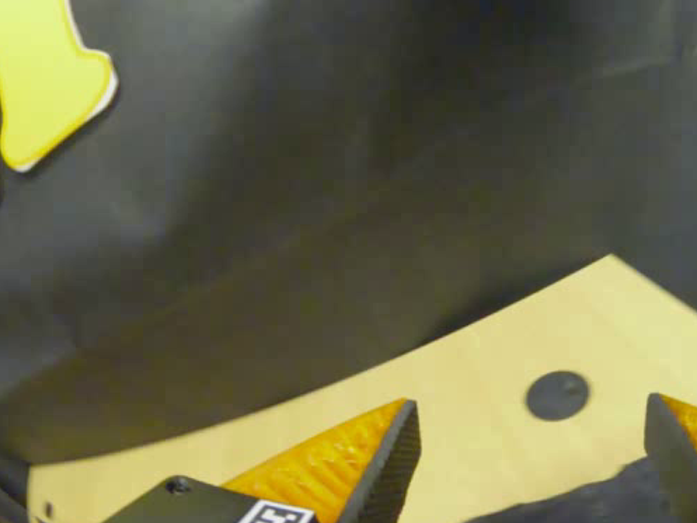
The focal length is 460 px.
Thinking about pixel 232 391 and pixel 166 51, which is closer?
pixel 166 51

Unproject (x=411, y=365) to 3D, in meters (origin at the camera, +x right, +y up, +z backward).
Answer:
(0.059, -0.119, -0.450)

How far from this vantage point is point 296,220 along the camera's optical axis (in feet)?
1.29

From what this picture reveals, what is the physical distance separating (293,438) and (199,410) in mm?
140

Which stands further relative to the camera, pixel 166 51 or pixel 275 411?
pixel 275 411

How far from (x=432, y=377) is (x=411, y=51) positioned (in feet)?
1.09

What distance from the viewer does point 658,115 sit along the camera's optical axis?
361 millimetres

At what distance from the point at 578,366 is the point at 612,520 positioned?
162 millimetres

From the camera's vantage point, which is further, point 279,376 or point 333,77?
point 279,376

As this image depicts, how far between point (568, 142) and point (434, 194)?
0.14 meters

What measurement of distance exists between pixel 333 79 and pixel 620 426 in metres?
0.37

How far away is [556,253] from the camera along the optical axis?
0.44m

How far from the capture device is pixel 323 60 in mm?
330

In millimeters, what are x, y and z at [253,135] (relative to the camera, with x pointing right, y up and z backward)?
(-84, 110, -353)

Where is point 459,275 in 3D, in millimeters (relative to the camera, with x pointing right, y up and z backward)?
(110, -16, -444)

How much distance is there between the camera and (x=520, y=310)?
433 mm

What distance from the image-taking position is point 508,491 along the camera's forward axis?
10.52 inches

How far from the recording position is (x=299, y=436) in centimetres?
43.9

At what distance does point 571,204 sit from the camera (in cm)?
41.2

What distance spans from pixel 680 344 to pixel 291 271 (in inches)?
13.58

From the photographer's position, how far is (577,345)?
0.35m
